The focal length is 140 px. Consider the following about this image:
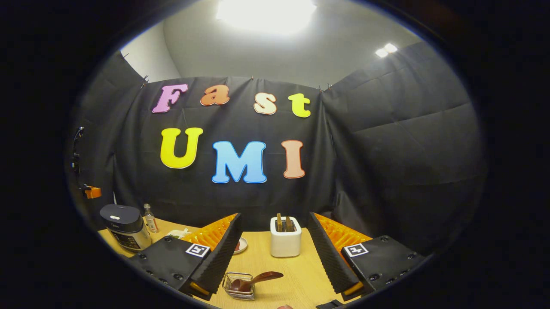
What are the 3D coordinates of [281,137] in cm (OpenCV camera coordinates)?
(4.2, -17.1, 107.9)

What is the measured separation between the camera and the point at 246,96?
1101 mm

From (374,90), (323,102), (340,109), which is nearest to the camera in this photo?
(374,90)

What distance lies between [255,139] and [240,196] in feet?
1.608

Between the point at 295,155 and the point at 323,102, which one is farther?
the point at 323,102

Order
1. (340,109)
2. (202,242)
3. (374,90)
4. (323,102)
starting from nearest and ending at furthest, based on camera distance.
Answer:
1. (202,242)
2. (374,90)
3. (340,109)
4. (323,102)

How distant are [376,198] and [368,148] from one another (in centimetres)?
38.9

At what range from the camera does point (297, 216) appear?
983mm

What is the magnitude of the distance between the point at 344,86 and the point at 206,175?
1466mm

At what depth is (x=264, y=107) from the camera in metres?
1.117

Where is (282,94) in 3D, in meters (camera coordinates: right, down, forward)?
(0.060, -0.707, 1.229)

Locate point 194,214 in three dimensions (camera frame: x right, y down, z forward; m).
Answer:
(-0.602, 0.484, 0.796)

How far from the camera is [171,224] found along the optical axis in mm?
614

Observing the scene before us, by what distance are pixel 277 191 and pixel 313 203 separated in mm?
335

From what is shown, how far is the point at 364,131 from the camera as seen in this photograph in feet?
2.560

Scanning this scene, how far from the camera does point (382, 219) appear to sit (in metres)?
0.602

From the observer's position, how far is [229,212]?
0.870 meters

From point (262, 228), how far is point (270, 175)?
48.3 centimetres

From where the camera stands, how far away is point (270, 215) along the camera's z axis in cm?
93.2

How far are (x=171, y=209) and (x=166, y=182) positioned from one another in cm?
24.1

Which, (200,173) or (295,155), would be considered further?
(295,155)

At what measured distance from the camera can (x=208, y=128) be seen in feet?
3.065
